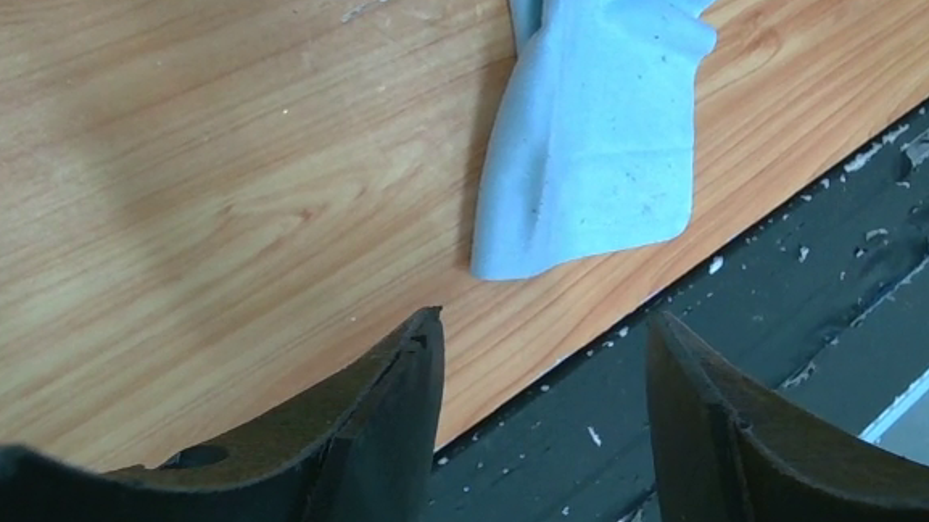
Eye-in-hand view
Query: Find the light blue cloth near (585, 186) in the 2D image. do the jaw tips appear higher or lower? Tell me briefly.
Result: The jaw tips are lower in the 2D image.
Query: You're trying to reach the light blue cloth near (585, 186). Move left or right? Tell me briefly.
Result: My answer: right.
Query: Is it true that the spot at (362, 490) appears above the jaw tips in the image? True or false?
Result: False.
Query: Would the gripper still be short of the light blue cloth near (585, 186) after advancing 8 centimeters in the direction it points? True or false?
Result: false
